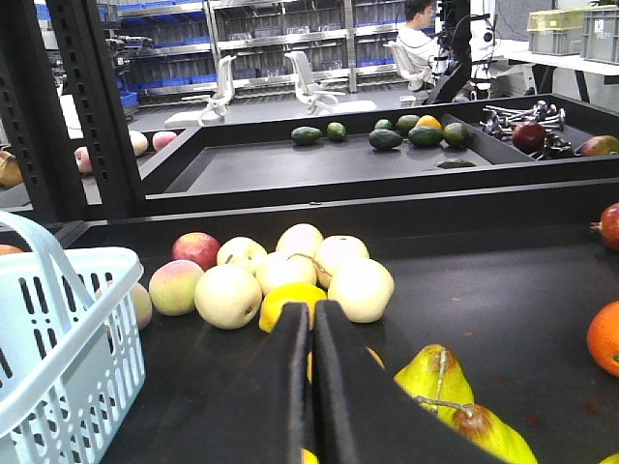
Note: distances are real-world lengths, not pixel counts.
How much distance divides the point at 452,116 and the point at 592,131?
378mm

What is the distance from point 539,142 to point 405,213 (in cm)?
56.2

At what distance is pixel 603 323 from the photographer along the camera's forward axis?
474 mm

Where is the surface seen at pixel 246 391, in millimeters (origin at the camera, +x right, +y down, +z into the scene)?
(-10, 28, 77)

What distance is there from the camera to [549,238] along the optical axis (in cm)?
77.9

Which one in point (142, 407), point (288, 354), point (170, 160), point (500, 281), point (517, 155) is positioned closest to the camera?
point (288, 354)

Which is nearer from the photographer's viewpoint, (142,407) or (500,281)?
(142,407)

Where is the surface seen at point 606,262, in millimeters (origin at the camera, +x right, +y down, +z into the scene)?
(430, 64, 690)

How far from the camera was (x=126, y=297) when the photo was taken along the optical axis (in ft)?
1.59

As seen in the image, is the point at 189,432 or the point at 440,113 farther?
the point at 440,113

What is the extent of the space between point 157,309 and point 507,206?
582 millimetres

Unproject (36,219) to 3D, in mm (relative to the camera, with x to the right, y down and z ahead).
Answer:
(-534, 4, 955)

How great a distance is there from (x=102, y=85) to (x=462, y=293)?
2.177 feet

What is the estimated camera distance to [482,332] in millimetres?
571

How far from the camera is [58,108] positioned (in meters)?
0.88

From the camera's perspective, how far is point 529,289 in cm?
64.5

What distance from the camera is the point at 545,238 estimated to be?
78.1 cm

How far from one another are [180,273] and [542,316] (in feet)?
1.54

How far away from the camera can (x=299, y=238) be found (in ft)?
2.35

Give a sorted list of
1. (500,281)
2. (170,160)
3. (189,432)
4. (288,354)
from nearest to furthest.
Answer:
(189,432) → (288,354) → (500,281) → (170,160)

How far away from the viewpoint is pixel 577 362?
0.51 metres

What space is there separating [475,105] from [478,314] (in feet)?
3.70

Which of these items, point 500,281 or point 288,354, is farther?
point 500,281
